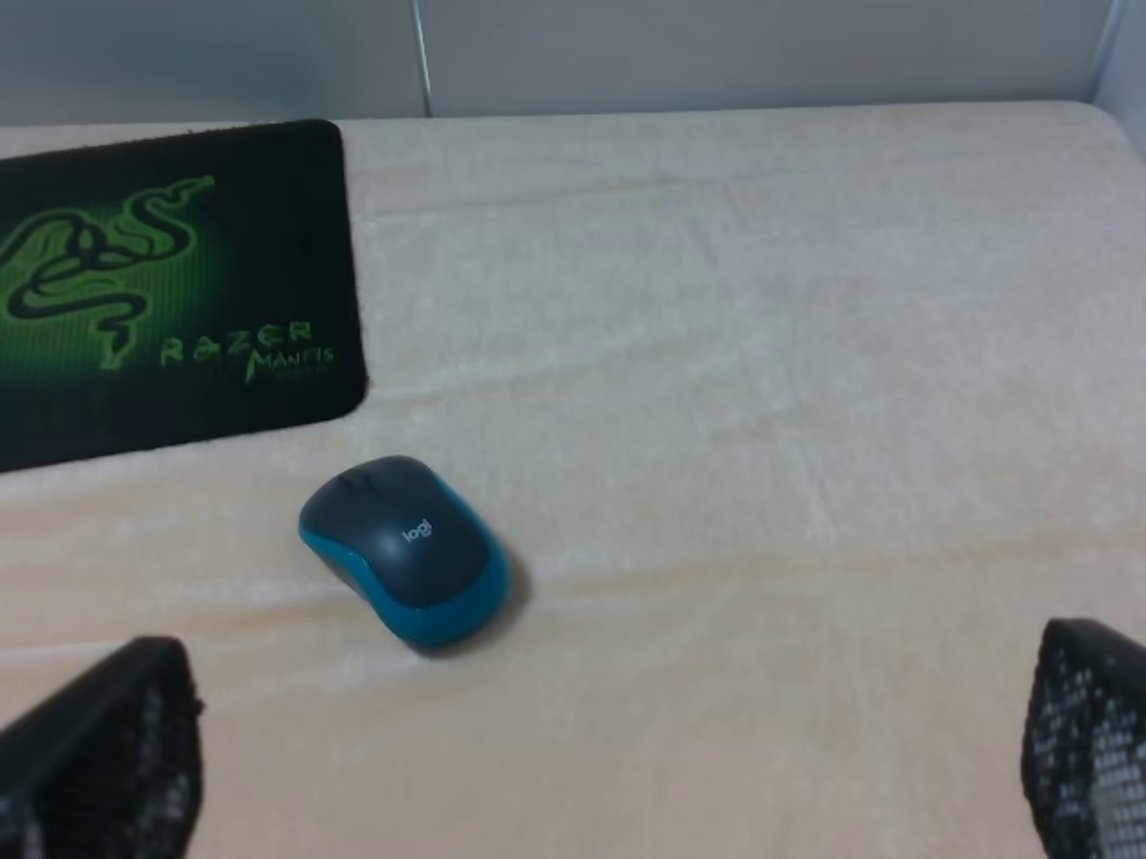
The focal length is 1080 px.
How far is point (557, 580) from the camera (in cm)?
42.5
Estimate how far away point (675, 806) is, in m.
0.36
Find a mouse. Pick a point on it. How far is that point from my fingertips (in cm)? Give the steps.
Where the fingertips would meet: pixel (609, 713), depth ≈ 12.0 cm
Mouse: pixel (387, 523), depth ≈ 40.3 cm
Forward = object depth - fingertip depth = 40.3 - 12.0 = 28.3 cm
Right of the fingertips ≈ -7.2 cm
Down from the fingertips ≈ 0.2 cm
Straight-line distance = √(forward² + right² + down²) = √(28.3² + (-7.2)² + 0.2²) = 29.2 cm
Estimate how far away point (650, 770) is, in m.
0.37
